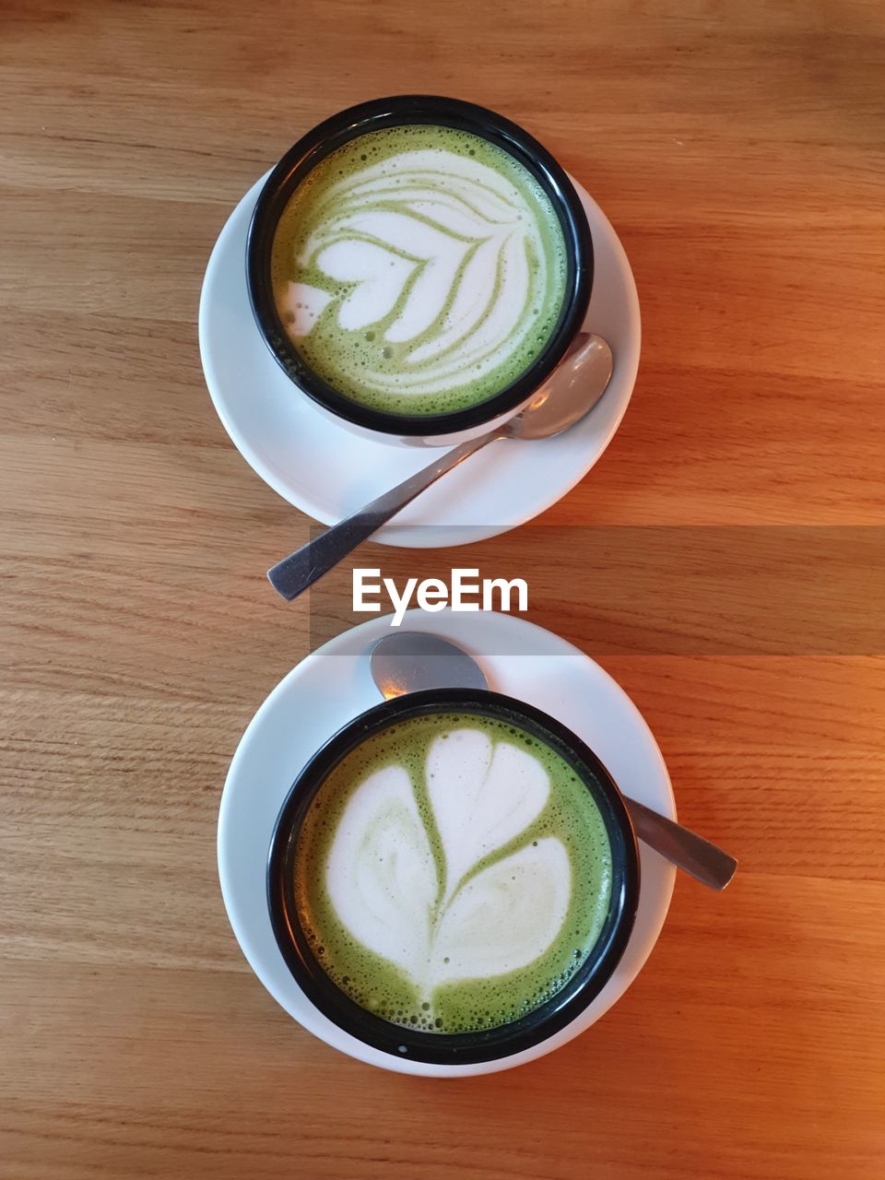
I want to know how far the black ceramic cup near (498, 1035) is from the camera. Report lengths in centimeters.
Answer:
That's 46 cm.
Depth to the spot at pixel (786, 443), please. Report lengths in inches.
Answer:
Depth: 21 in.
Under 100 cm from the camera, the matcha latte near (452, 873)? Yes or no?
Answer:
Yes.
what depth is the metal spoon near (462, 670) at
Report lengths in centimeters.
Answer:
48 cm, roughly.
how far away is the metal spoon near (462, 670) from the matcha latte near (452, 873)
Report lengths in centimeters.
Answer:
My estimate is 6 cm.
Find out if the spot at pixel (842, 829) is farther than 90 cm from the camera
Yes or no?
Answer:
No.
